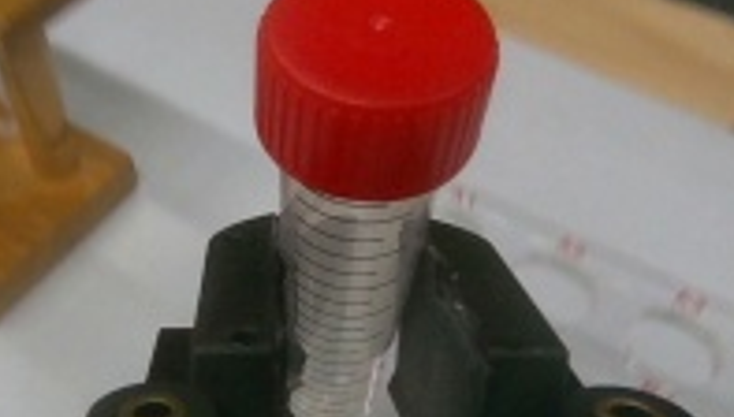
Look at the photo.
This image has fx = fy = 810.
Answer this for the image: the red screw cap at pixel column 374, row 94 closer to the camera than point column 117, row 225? Yes.
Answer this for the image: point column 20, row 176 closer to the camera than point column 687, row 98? Yes.
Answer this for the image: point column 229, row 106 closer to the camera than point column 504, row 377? No.
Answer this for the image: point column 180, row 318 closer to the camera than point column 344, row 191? No.
